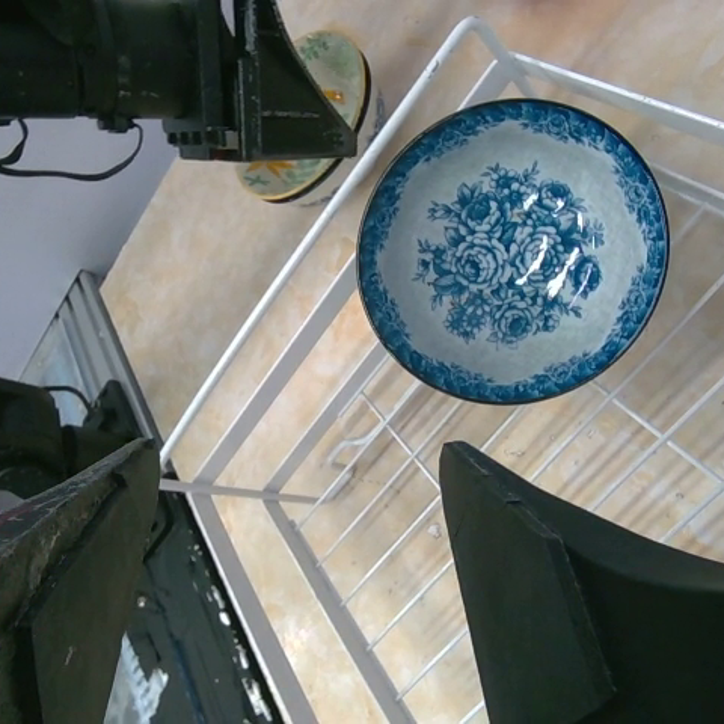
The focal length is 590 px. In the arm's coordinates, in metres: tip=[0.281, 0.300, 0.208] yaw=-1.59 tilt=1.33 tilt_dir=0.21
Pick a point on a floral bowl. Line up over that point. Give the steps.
Floral bowl: at (515, 242)
Going straight down, the gripper lands at: (572, 517)
Error right in the image ≈ 0.015 m (measured in the arm's xy plane; from this camera angle, the point appears left of the landing spot)
Error up in the image ≈ 0.116 m
Image right, in the arm's axes = (cos(yaw), sin(yaw)) = (cos(-1.59), sin(-1.59)) = (-0.019, -1.000)
Image up, in the arm's axes = (-sin(yaw), cos(yaw)) = (1.000, -0.019)
Move = error right × image right + error up × image up = 0.015 × (-0.019, -1.000) + 0.116 × (1.000, -0.019) = (0.116, -0.017) m
New position = tip + move = (0.281, 0.300) + (0.116, -0.017) = (0.397, 0.283) m
Length of the move = √(0.116² + (-0.017)²) = 0.117 m
Lined up before the move (within 0.02 m)? 0.117 ≥ 0.02, so no
